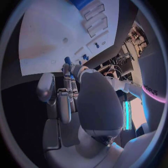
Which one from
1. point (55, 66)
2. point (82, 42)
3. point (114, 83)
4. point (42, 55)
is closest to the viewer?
point (42, 55)

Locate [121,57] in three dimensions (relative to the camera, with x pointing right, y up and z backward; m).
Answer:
(1.088, 0.595, -0.978)

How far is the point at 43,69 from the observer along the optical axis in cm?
17.9

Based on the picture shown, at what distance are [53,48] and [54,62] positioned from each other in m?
0.080

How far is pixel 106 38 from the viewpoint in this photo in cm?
17.0

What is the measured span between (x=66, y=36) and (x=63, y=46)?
3.5 centimetres

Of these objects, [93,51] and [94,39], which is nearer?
[94,39]

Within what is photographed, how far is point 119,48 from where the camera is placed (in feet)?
1.083

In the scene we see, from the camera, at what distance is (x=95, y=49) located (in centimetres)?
24.1

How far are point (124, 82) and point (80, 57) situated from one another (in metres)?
0.463

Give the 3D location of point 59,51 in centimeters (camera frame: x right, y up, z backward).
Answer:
(-8.7, 9.7, -14.9)

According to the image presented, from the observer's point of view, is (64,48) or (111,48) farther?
(111,48)

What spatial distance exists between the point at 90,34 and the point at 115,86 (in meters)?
0.393

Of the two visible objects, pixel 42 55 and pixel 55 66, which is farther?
pixel 55 66

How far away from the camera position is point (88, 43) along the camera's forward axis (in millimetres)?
173

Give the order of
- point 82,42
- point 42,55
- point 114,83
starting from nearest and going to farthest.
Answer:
point 42,55, point 82,42, point 114,83

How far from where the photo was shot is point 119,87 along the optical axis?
36.6 centimetres

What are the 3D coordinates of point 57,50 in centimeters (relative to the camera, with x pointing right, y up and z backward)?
(-8.9, 9.6, -13.6)

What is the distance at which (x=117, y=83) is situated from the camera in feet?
1.190

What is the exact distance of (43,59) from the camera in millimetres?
130

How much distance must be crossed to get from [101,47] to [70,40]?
0.193 metres

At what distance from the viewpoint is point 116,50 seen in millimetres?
374

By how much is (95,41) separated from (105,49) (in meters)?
0.155
